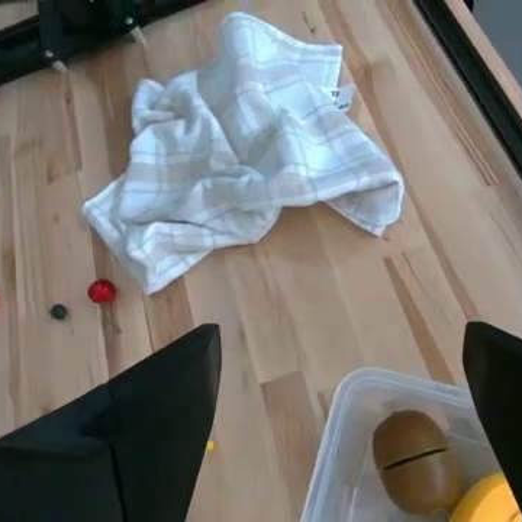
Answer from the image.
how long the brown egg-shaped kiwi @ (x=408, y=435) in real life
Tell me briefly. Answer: Approximately 5 cm.
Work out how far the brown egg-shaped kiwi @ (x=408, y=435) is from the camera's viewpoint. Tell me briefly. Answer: Its depth is about 31 cm.
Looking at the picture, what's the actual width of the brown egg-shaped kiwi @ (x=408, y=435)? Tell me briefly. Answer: Just about 3 cm.
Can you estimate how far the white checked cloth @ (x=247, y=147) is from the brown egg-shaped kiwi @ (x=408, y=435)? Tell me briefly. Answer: 28 cm or so.
